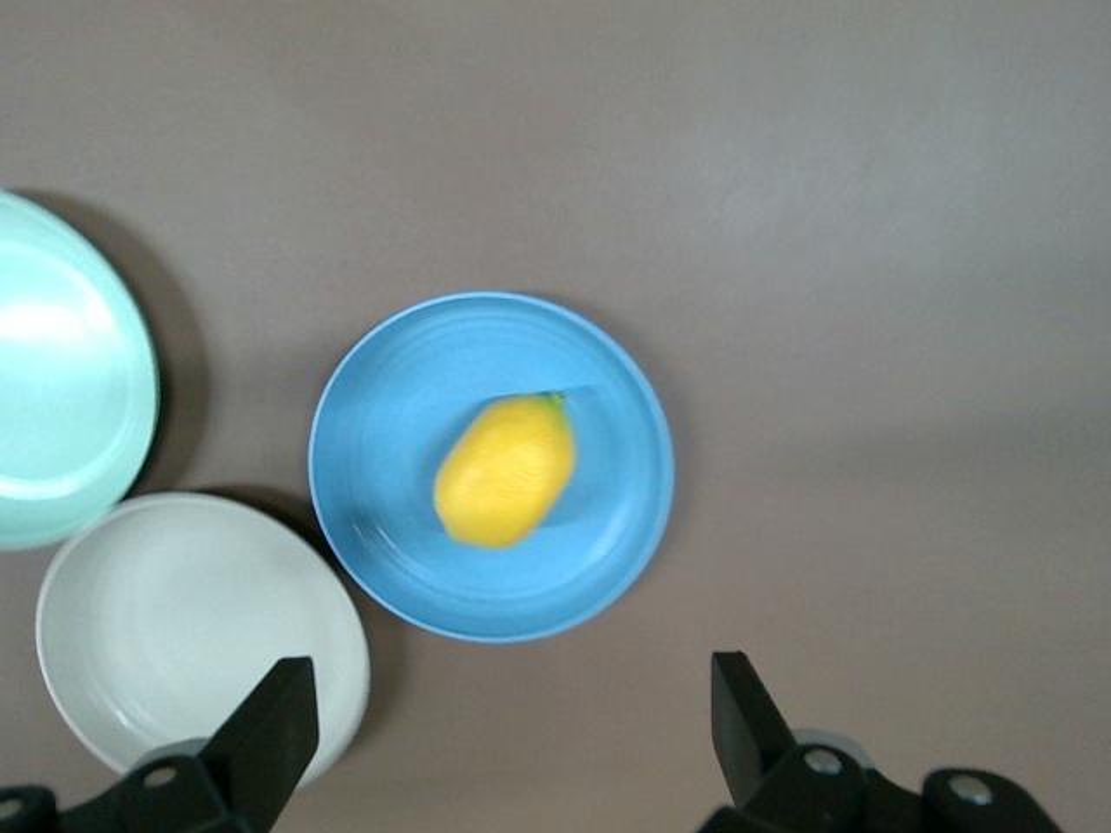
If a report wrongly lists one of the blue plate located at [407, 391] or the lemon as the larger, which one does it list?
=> the lemon
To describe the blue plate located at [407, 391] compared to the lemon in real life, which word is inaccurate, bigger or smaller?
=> smaller
